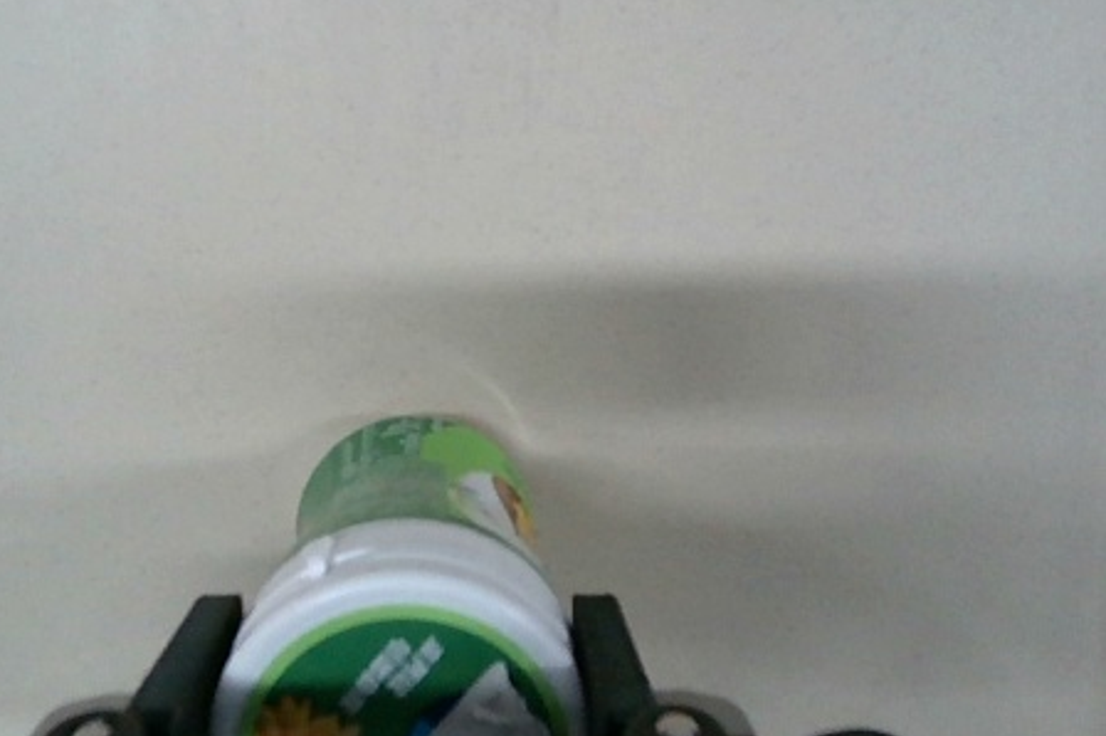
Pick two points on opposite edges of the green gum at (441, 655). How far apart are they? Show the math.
Physical span ≈ 4.6 cm
Edges: (230, 655), (573, 655)
Span in pixels = 573 - 230 = 343 px
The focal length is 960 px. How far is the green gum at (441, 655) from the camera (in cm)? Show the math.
Depth = focal length × physical span / span in pixels = 960 × 4.6 / 343 = 12.9 cm
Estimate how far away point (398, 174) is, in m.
0.204
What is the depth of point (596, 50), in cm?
20.0
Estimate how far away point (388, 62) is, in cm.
20.0
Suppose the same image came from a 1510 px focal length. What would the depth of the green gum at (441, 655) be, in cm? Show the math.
Depth = focal length × physical span / span in pixels = 1510 × 4.6 / 343 = 20.3 cm
